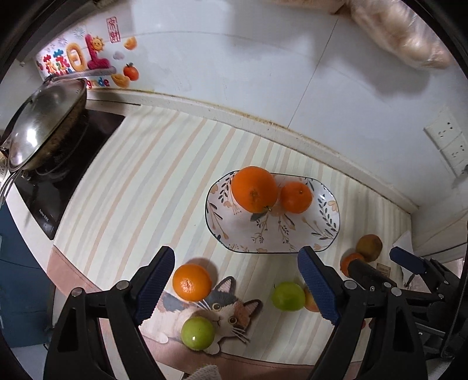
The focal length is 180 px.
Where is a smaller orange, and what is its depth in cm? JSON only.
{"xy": [296, 196], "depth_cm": 31.1}
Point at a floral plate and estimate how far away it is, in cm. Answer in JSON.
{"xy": [292, 237], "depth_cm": 32.7}
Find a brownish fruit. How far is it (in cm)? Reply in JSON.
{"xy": [370, 248], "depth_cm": 29.3}
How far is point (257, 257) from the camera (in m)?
0.315
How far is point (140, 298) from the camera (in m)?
0.065
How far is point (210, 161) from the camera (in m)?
0.381
